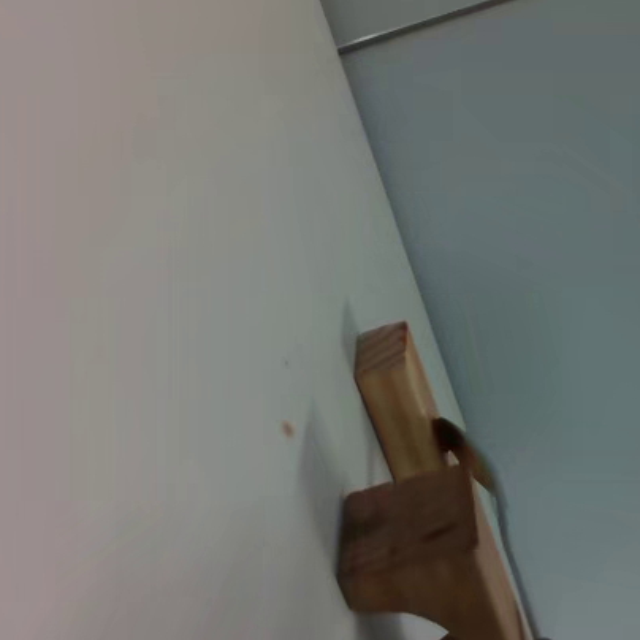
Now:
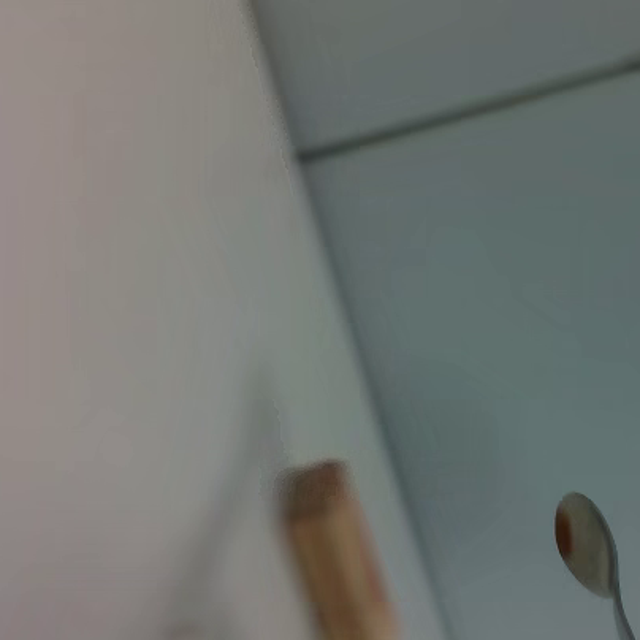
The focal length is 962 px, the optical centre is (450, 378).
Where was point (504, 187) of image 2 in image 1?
[598, 108]
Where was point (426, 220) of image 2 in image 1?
[520, 141]
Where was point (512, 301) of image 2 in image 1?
[600, 224]
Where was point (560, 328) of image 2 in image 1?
out of view
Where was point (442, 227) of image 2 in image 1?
[535, 147]
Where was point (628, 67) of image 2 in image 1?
out of view
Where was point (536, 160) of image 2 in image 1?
[630, 81]
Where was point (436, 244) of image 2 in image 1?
[528, 165]
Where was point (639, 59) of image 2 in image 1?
out of view
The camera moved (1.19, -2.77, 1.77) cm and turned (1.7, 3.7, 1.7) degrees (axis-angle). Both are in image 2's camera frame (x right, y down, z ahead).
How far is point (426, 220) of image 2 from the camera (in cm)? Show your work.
In image 1: (520, 141)
Lens distortion: small
Corrected for the turn = (520, 141) rotated by (-1.7, -3.7, -1.7) degrees = (451, 171)
Shift in y = 171 - 220 = -49 px
Pixels from centre = 171 - 378 = -207 px
Depth = (focal length · move down - pixels from centre · move ahead) / shift = (962 · (-2.77) - (-207) · 1.77) / (-49) = (-2664.74 - (-366.39)) / (-49) = -2298.35 / (-49) = 46.9 cm
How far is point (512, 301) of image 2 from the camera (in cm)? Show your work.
In image 1: (600, 224)
Lens distortion: small
Corrected for the turn = (600, 224) rotated by (-1.7, -3.7, -1.7) degrees = (532, 251)
Shift in y = 251 - 301 = -50 px
Pixels from centre = 251 - 378 = -127 px
Depth = (focal length · move down - pixels from centre · move ahead) / shift = (962 · (-2.77) - (-127) · 1.77) / (-50) = (-2664.74 - (-224.79)) / (-50) = -2439.95 / (-50) = 48.8 cm
